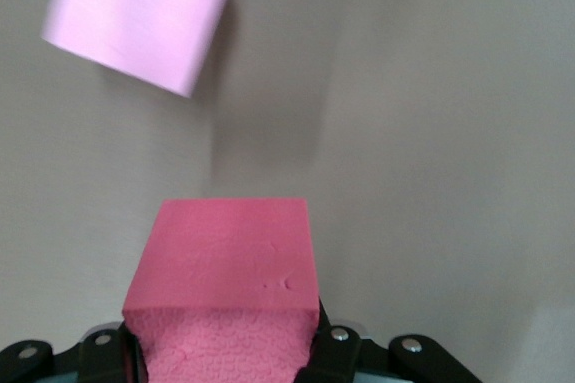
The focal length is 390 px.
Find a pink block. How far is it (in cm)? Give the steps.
Position in the image: (222, 303)
Edge pixels: (127, 297), (317, 297)
Size in pixels = 317 - 127 = 190 px
Physical size: about 5.5 cm
Depth = focal length * physical size / size in pixels = 390 * 5.5 / 190 = 11.3 cm
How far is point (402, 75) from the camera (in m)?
0.241
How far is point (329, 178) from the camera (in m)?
0.254
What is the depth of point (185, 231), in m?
0.135
